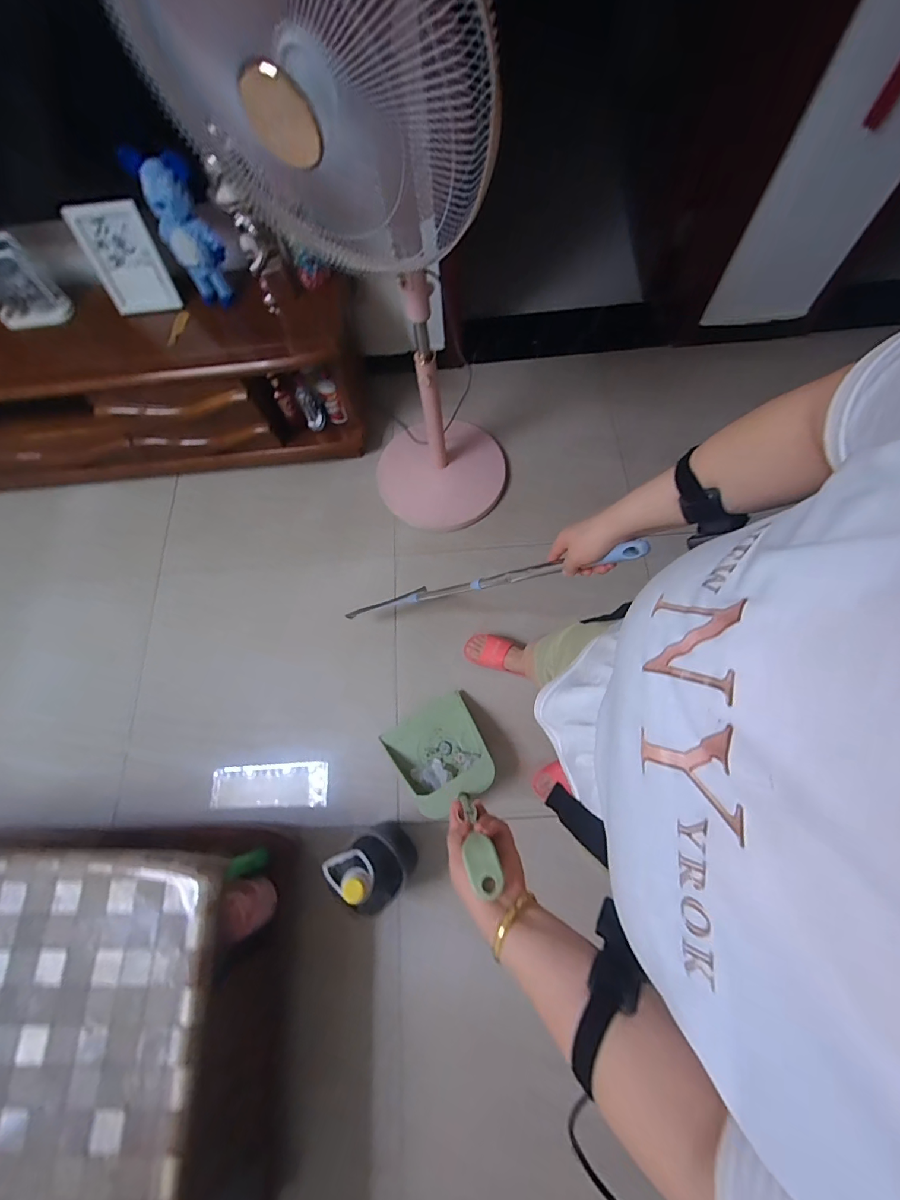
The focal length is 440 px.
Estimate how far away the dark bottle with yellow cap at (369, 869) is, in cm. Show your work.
Edges: (337, 897), (413, 842)
Actual size ≈ 20.7 cm
Size in the image = sqrt((413 - 337)^2 + (897 - 842)^2) = 94 px
Depth = focal length * actual size / size in the image = 440 * 20.7 / 94 = 96.9 cm
